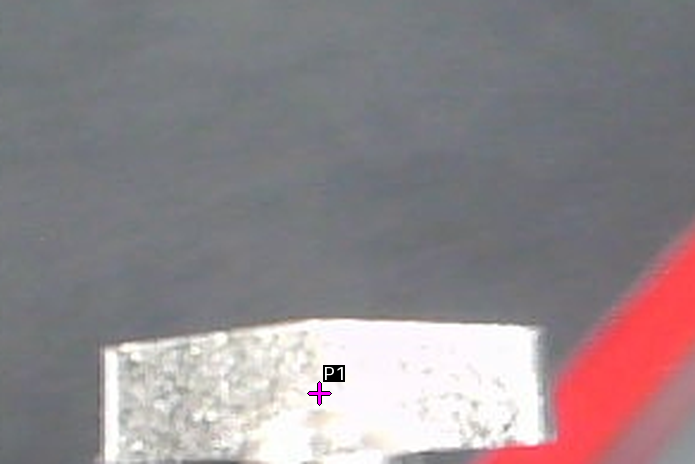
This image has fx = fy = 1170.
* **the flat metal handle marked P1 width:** 1.3 cm
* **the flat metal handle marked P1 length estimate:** 4.5 cm
